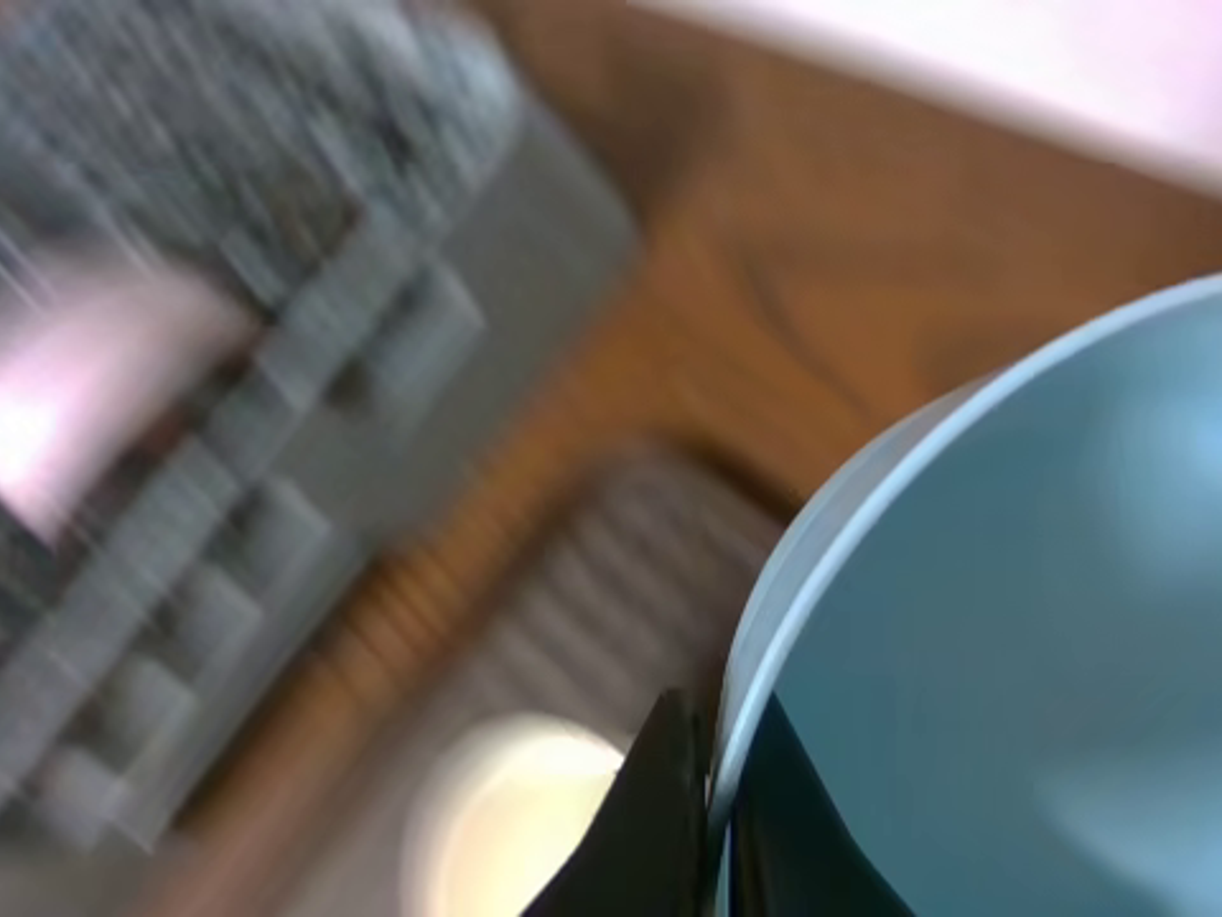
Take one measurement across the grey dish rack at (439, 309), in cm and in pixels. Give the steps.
Actual size ≈ 32.1 cm
Edge pixels: (33, 853), (553, 120)
Size in pixels = √((553 − 33)² + (853 − 120)²) = 899 px
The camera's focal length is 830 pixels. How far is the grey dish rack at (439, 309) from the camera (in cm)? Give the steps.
Depth = focal length × actual size / size in pixels = 830 × 32.1 / 899 = 29.6 cm
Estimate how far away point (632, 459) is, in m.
0.332
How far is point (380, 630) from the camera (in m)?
0.346
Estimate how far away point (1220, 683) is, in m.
0.124
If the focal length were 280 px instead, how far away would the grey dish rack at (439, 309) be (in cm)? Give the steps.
Depth = focal length × actual size / size in pixels = 280 × 32.1 / 899 = 10.0 cm
